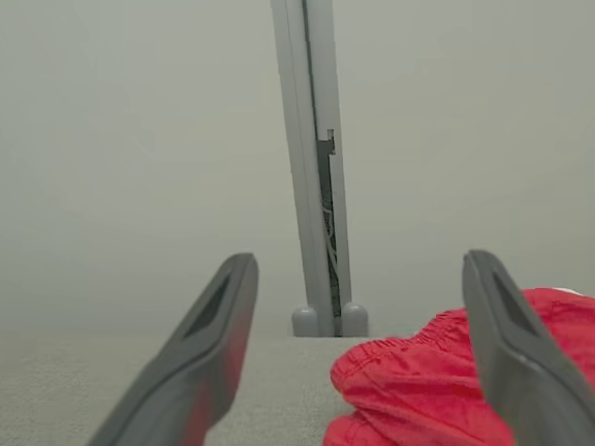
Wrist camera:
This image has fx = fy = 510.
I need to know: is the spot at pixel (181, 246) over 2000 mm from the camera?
no
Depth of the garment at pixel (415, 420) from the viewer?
It's 281 mm away.
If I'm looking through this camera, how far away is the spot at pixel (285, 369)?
437 mm or so.
